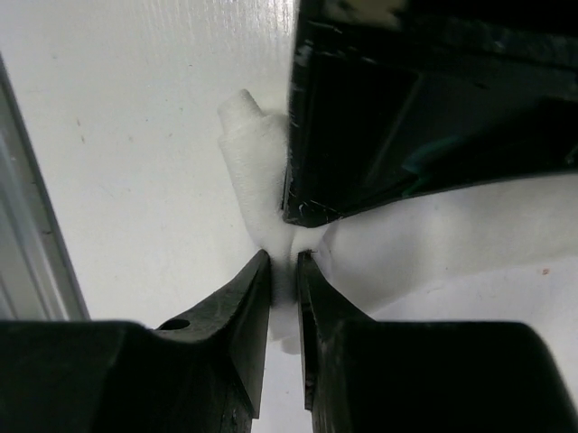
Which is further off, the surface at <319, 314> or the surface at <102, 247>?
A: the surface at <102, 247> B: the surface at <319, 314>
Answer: A
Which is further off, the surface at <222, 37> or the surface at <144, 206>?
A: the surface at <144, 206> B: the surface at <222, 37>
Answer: A
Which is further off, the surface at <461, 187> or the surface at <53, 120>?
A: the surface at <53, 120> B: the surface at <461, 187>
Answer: A
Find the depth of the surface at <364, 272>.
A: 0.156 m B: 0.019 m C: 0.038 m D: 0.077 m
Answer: A
